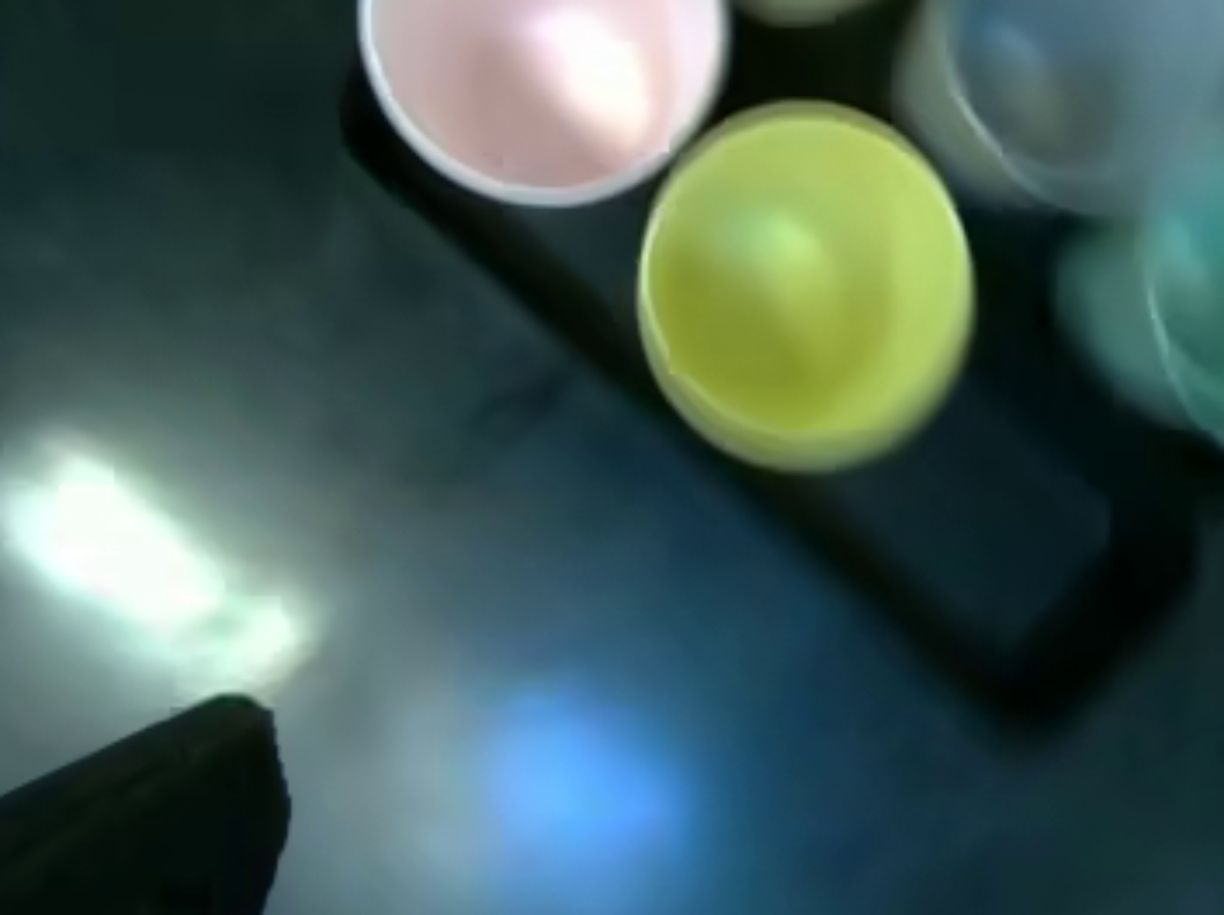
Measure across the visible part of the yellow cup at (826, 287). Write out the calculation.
Physical span: about 7.6 cm
Opposite edges: (636, 287), (972, 287)
Apparent span = 972 - 636 = 336 px
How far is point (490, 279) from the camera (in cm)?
33.3
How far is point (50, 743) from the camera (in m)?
0.313
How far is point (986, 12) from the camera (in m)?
0.303
